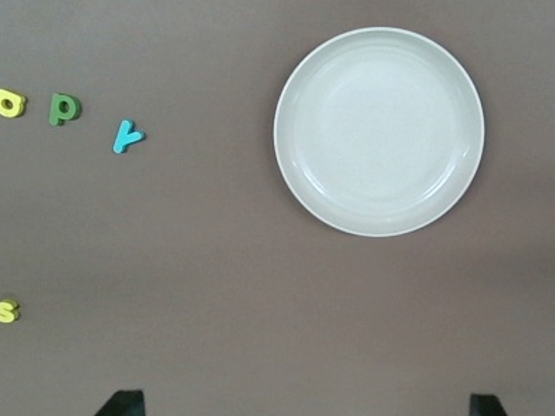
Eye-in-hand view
Operator: Width of the beige plate @ (378,129) please.
Robot: 0.200 meters
Operator: distance camera the beige plate @ (378,129)
Robot: 0.538 meters
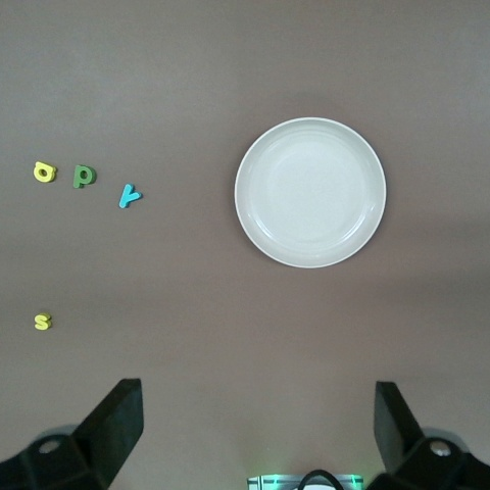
Operator: distance camera the beige plate @ (309,191)
Robot: 0.538 meters
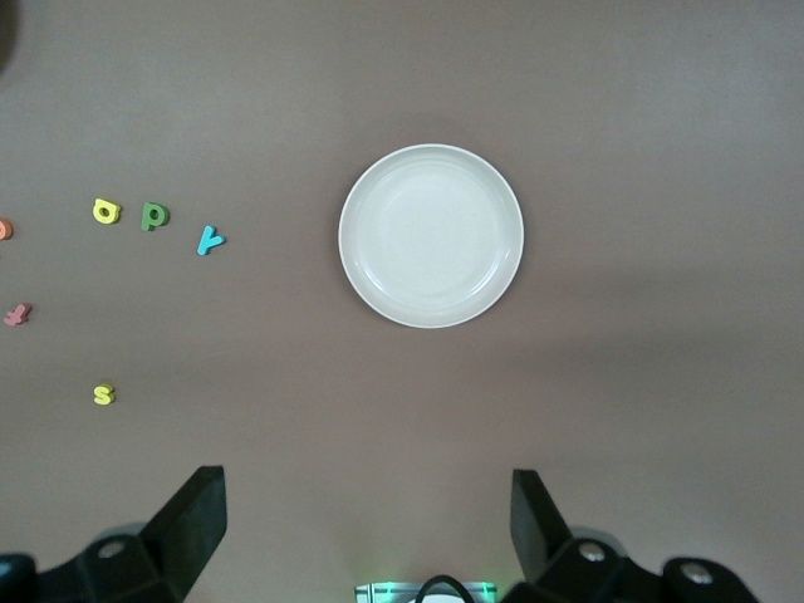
Operator: distance camera the beige plate @ (431,235)
Robot: 0.542 meters
